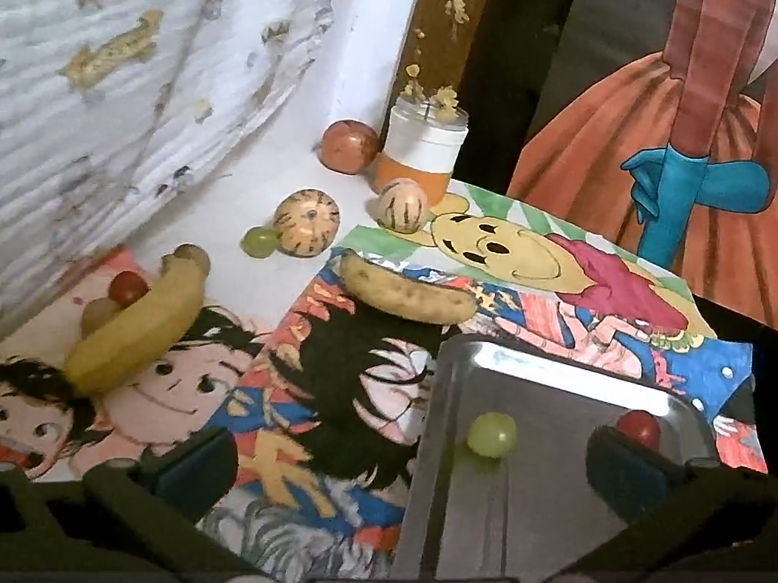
Operator: The white-and-orange jar near (x=422, y=148) and the yellow banana near (x=141, y=333): which of them is farther from the lens?
A: the yellow banana
B: the white-and-orange jar
Robot: B
Operator: Edge to edge, how wide is the green grape near (x=492, y=434)?
A: 0.028 meters
B: 0.040 meters
C: 0.083 meters
D: 0.058 meters
Robot: A
Operator: Which of the steel tray near (x=555, y=518) and the apple near (x=348, y=146) is at the front, depth-wise?
A: the apple
B: the steel tray
Robot: B
Operator: Who's farther from the camera here, the spotted banana near (x=407, y=292) or the green grape near (x=492, y=434)?
A: the spotted banana
B: the green grape
Robot: A
